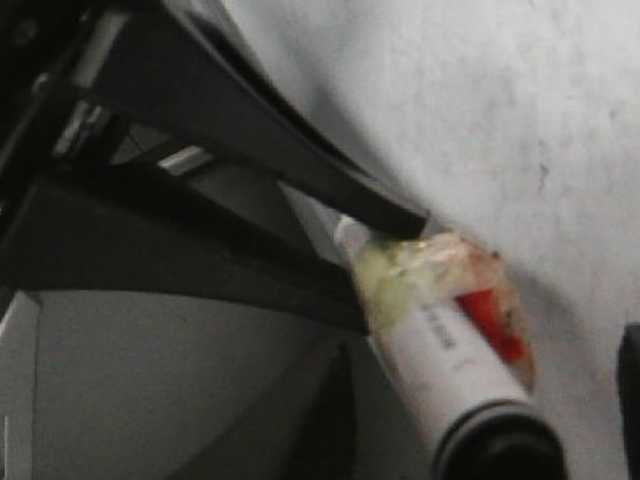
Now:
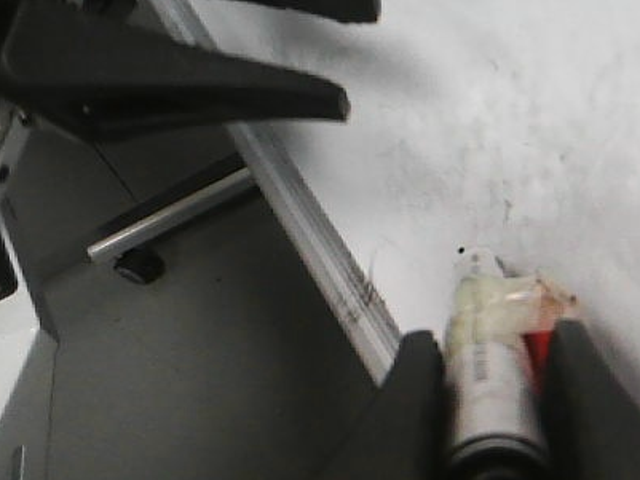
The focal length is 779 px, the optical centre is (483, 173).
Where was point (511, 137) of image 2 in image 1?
[550, 89]
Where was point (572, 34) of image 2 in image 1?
out of view
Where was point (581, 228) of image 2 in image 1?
[635, 201]
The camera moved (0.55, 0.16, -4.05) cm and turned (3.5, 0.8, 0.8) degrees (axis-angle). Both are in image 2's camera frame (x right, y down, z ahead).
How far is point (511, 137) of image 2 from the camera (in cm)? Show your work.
Match in image 1: (550, 89)
Lens distortion: small
Corrected for the turn = (550, 89) rotated by (-3.5, -0.8, -0.8) degrees = (538, 136)
Parallax in x = 538 − 511 = 27 px
Pixels from centre = 538 − 483 = 55 px
Depth = (focal length × move right − pixels from centre × move ahead) / parallax = (779 × 0.55 − 55 × (-4.05)) / 27 = (428.45 − (-222.75)) / 27 = 651.2 / 27 = 24.1 cm
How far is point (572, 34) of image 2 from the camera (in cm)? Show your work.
Match in image 1: out of view, so can't triangulate
Estimated depth ≈ 23.4 cm
